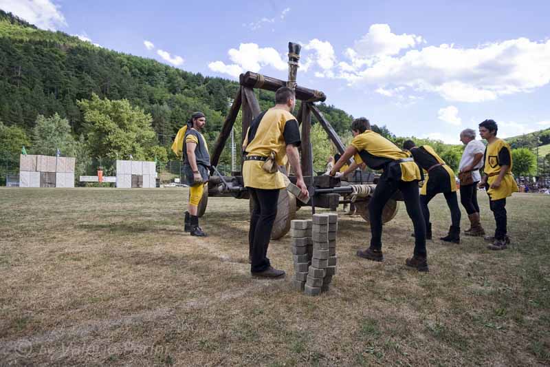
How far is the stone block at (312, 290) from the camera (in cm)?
242.0
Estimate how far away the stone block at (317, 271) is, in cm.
240.0
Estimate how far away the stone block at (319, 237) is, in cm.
239.6
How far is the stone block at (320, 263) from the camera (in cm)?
241.2
